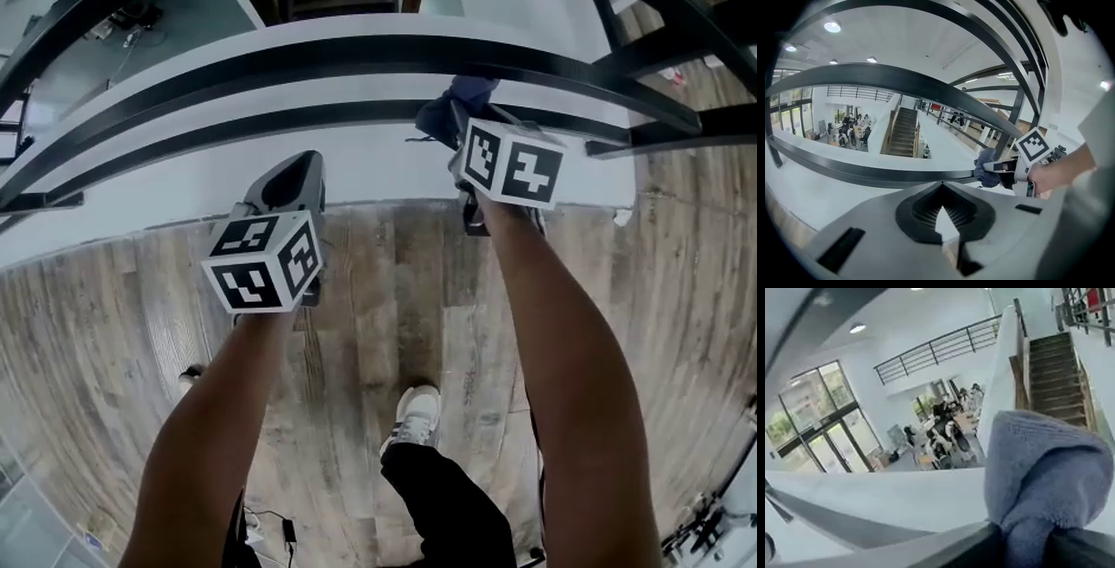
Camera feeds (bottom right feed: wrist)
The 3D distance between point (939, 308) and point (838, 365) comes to 445 cm.
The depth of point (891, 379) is 876 cm.
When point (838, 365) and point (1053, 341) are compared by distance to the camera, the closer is point (1053, 341).
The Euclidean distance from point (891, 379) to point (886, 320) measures 238 cm.
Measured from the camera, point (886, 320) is 742 cm away.
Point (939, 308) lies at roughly 638 cm from the camera.
